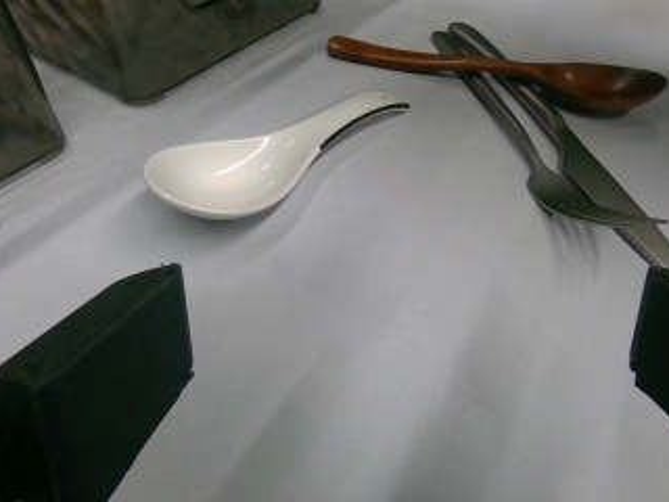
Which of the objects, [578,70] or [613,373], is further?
[578,70]

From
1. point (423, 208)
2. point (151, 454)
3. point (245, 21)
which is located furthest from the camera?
point (245, 21)

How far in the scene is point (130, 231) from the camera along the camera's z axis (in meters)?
0.166

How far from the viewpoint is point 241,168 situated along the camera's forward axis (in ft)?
0.581

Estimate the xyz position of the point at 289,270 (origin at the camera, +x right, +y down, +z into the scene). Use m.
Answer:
(-0.015, 0.007, 0.161)

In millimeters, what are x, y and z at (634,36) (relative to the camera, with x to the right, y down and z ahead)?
(221, -158, 315)

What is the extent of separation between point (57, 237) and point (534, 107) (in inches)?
8.84

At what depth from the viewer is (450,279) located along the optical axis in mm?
164

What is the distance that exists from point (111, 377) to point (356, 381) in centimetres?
8.4

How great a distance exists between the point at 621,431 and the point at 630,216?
94mm

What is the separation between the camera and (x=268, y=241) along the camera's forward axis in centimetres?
16.8

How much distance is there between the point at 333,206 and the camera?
0.182 metres

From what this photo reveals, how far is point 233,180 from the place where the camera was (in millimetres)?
174

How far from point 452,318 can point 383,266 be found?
0.031 meters

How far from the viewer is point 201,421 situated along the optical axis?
127 mm

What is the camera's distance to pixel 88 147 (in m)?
0.191

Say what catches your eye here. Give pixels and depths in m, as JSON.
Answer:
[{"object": "fork", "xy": [544, 172], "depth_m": 0.203}, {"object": "wooden spoon", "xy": [513, 67], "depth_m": 0.240}, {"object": "knife", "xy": [596, 189], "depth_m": 0.197}, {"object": "white ceramic spoon", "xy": [241, 168], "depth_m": 0.177}]

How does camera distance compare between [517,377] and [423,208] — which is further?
[423,208]
